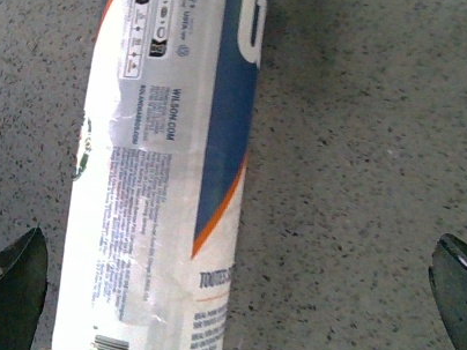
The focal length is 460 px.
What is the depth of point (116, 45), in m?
0.19
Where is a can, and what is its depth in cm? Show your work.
Location: (153, 222)
Edges: (78, 158), (243, 180)
Apparent size = √((243 − 78)² + (180 − 158)²) = 166 px
Physical size ≈ 6.9 cm
Depth = focal length × physical size / apparent size = 460 × 6.9 / 166 = 19.1 cm
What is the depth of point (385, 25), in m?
0.22
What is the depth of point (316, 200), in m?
0.23
